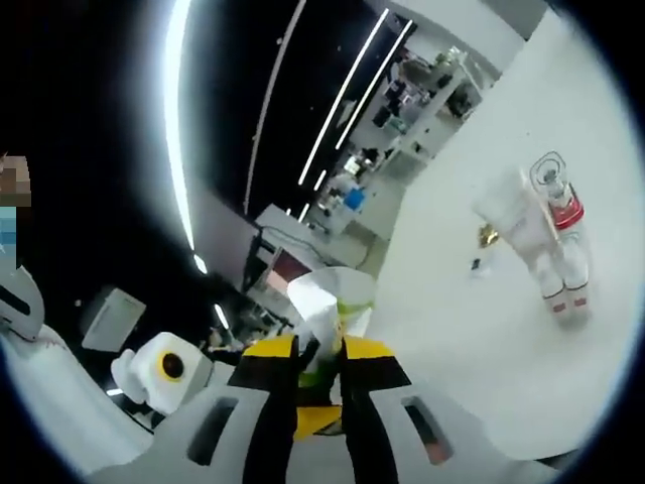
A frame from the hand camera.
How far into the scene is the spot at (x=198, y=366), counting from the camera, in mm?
I'd say 146 mm.
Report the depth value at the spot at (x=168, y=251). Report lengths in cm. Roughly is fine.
Depth: 264 cm.
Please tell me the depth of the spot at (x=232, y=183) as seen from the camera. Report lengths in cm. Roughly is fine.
Close to 343 cm.
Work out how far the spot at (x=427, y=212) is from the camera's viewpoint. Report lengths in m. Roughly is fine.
The spot at (x=427, y=212) sits about 0.70 m away.
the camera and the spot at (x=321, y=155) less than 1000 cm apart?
Yes.
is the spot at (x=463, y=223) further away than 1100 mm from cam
No.
